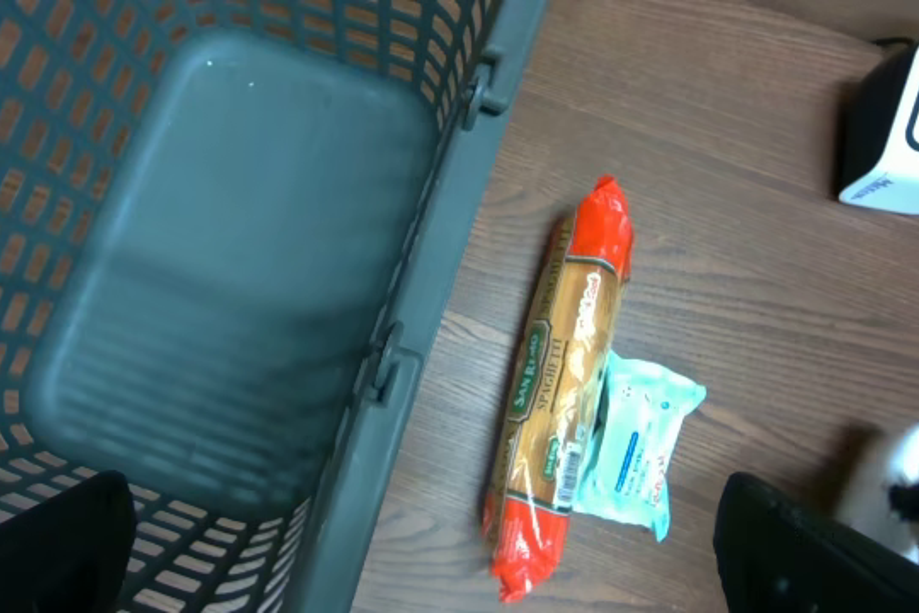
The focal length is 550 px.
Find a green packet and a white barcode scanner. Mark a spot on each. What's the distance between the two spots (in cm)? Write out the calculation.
Green packet: at (649, 397), depth: about 42.4 cm
White barcode scanner: at (899, 167), depth: about 43.2 cm
Gap in the image plane: about 27.1 cm
Depth gap = 43.2 - 42.4 = 0.8 cm
Distance = sqrt(gap in the image plane^2 + depth gap^2) = sqrt(27.1^2 + 0.8^2) = 27.1 cm
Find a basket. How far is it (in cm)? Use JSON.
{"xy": [181, 172], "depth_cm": 44.2}
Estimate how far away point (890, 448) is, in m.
0.438
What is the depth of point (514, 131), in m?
0.485
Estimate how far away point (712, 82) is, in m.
0.502
